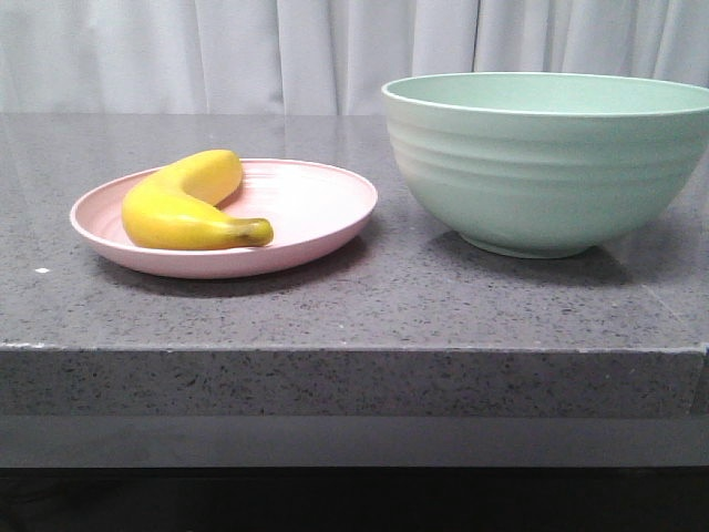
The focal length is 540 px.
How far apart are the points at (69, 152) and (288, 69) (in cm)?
37.3
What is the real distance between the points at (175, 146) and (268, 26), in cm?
24.0
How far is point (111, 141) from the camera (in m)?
0.87
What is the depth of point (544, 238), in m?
0.30
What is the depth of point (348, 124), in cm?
85.0
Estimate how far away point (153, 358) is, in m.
0.25
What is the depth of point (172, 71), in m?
0.83
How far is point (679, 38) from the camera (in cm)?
78.7
